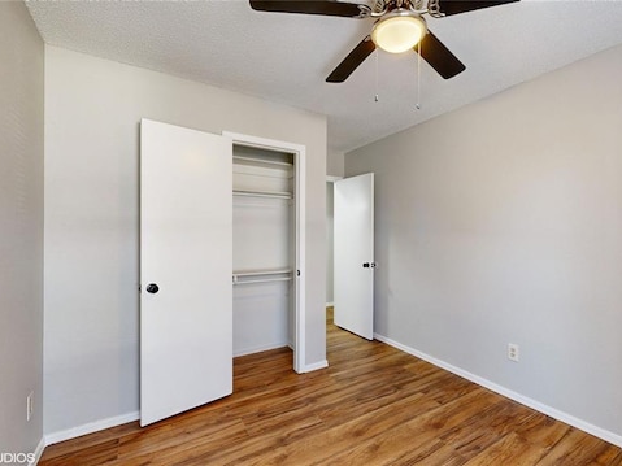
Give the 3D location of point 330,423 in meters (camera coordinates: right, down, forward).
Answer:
(0.15, 1.32, 2.13)

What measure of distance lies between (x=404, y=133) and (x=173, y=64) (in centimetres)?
228

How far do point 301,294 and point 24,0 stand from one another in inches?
99.3

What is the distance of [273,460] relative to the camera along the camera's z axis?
5.98 feet

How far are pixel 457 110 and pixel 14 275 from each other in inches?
129

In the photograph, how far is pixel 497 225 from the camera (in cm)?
240

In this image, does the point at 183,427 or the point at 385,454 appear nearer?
the point at 385,454

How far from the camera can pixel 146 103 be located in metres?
2.38

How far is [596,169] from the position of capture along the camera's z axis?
1804mm

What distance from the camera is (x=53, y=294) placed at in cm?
213

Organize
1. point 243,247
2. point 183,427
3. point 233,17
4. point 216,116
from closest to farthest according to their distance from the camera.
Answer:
point 233,17 < point 183,427 < point 216,116 < point 243,247

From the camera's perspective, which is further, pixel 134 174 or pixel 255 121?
pixel 255 121

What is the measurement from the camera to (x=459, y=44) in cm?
185

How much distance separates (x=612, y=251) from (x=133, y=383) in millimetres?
3335

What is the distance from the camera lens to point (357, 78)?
236cm

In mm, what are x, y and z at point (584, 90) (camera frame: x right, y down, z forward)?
(1851, -964, 1862)

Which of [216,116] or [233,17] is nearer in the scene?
[233,17]

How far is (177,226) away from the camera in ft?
7.68

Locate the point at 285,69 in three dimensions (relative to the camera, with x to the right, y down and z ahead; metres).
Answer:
(-0.17, -1.19, 2.27)

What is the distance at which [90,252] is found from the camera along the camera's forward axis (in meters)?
2.21

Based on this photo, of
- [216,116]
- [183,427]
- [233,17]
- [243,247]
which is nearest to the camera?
[233,17]

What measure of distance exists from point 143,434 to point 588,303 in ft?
10.1

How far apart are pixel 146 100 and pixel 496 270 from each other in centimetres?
301
